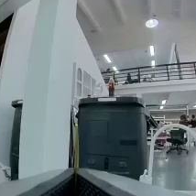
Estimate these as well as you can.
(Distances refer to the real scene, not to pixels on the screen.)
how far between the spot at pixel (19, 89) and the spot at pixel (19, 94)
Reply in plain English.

Going straight from the spot at pixel (19, 89) to the spot at pixel (19, 94) covers 7 cm.

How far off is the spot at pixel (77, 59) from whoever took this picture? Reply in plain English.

From where the picture was taken, the spot at pixel (77, 59) is about 248 cm away.

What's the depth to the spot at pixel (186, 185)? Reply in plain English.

Relative to the camera, the spot at pixel (186, 185) sits at a depth of 183 cm.

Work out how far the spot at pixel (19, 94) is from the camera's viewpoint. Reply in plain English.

The spot at pixel (19, 94) is at a depth of 154 cm.

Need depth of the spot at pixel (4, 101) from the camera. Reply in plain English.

The spot at pixel (4, 101) has a depth from the camera of 135 cm.

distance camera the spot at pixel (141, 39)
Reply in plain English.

Measured from the camera, the spot at pixel (141, 39) is 576 cm away.

